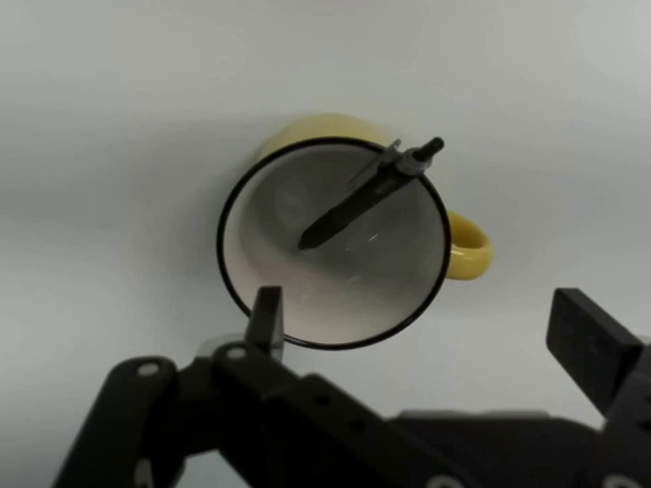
Q1. Is it more than 13 cm from the camera to the pen at column 359, row 202? Answer in JSON.
A1. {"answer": true}

Q2. Report the depth value at the spot at column 586, row 123. (Unit: centimetres) No need to be exact. Answer in JSON.
A2. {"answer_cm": 27}

Q3. Between the spot at column 191, row 465 and the spot at column 473, row 110, which is at greater depth? Answer in JSON.
A3. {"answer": "spot at column 191, row 465"}

Q4. Which one is farther, camera-wise: the spot at column 192, row 377 or the spot at column 244, row 158? Answer in JSON.
A4. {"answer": "spot at column 244, row 158"}

Q5. How far apart are the pen at column 359, row 202 and the spot at column 244, row 158 in real space, point to point? (Unit: centimetres) No need to be exact. Answer in JSON.
A5. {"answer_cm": 10}

